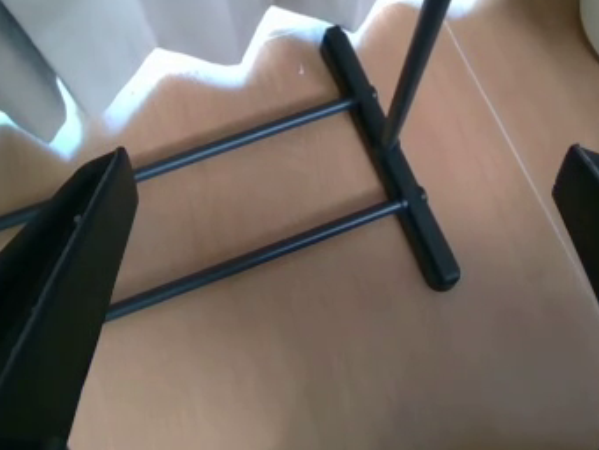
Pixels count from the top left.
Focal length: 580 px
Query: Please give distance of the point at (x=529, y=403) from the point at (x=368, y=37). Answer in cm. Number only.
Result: 56.4
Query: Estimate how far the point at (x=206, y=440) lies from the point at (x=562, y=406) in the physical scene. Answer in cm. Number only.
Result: 43.9
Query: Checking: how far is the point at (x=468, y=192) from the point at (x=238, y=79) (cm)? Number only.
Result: 37.6
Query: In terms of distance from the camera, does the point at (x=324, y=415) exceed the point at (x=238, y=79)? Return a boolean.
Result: False
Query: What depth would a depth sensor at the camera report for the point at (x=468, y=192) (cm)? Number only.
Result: 80.4
